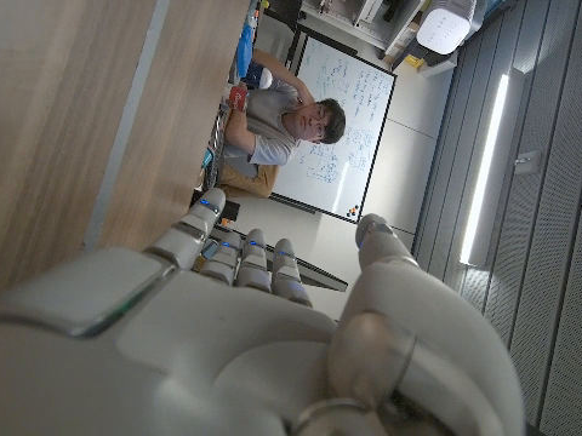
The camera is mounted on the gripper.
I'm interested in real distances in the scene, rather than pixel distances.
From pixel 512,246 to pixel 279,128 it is 1.43 m.
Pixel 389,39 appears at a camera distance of 2.17 m.
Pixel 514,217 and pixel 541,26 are 1.16 m apart.
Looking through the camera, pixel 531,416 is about 1.13 m away.
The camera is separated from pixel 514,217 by 1.46 m.
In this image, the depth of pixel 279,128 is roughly 1.37 m.
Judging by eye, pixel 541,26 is 1.60 m from the camera.
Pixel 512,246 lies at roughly 1.43 m from the camera.
